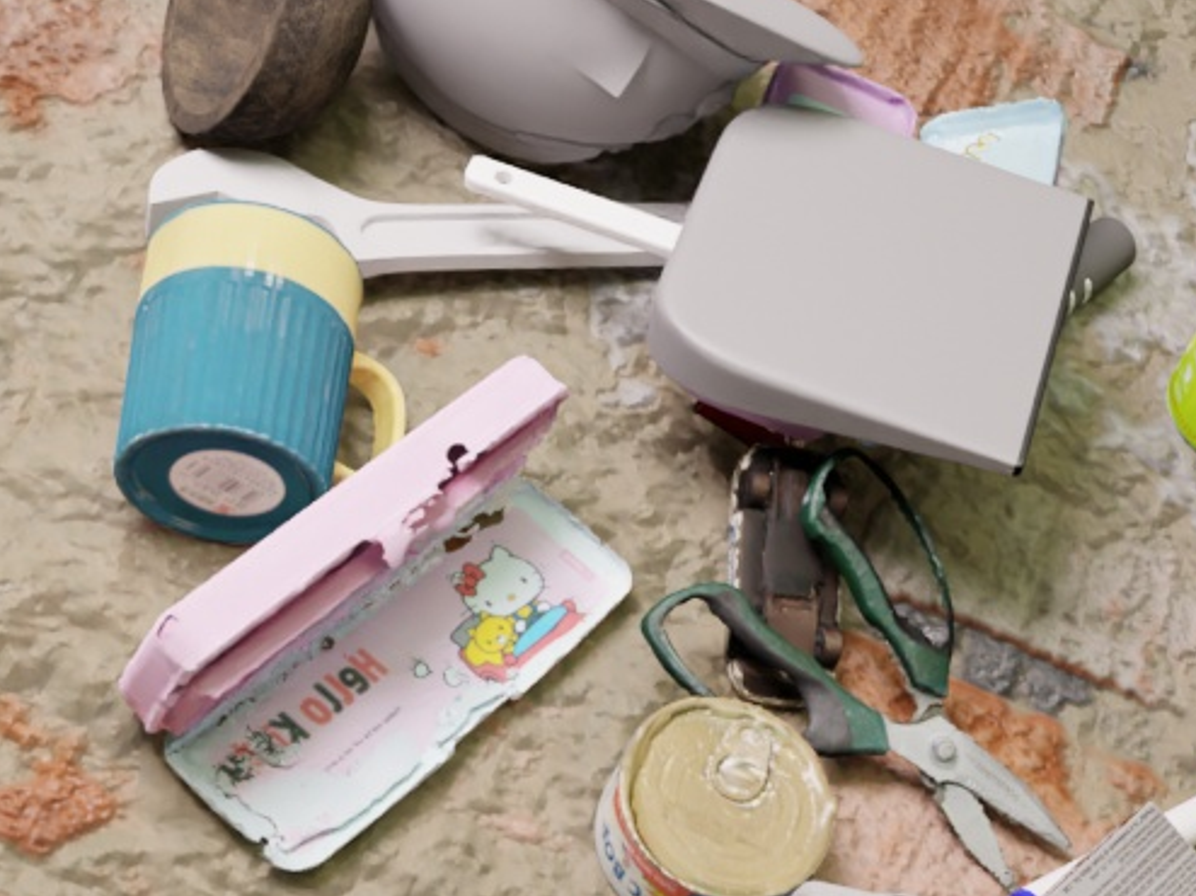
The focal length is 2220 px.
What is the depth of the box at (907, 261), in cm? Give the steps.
Edges: (679, 236), (1088, 297)
Real size across the view ~ 18.4 cm
Size in pixels = sqrt((1088 - 679)**2 + (297 - 236)**2) = 414 px
Depth = focal length * real size / size in pixels = 2220 * 18.4 / 414 = 98.7 cm
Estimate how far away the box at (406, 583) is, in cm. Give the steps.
Edges: (147, 729), (565, 388)
Real size across the view ~ 20.1 cm
Size in pixels = sqrt((565 - 147)**2 + (729 - 388)**2) = 539 px
Depth = focal length * real size / size in pixels = 2220 * 20.1 / 539 = 82.8 cm
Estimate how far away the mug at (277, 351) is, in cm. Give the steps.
Edges: (251, 202), (251, 544)
Real size across the view ~ 13.2 cm
Size in pixels = 544 - 202 = 342 px
Depth = focal length * real size / size in pixels = 2220 * 13.2 / 342 = 85.7 cm
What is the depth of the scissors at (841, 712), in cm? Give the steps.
Edges: (739, 582), (1010, 889)
Real size across the view ~ 16.8 cm
Size in pixels = sqrt((1010 - 739)**2 + (889 - 582)**2) = 409 px
Depth = focal length * real size / size in pixels = 2220 * 16.8 / 409 = 91.2 cm
